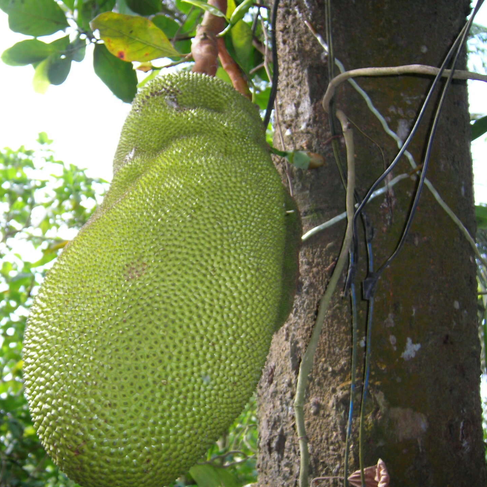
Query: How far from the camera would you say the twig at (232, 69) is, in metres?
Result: 0.814 metres
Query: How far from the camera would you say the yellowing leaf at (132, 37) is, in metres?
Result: 0.793 metres
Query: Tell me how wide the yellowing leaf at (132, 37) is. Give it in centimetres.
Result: 5.5 centimetres
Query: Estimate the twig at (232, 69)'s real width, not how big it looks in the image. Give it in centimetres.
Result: 1.8 centimetres
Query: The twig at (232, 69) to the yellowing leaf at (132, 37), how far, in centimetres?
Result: 12.7 centimetres
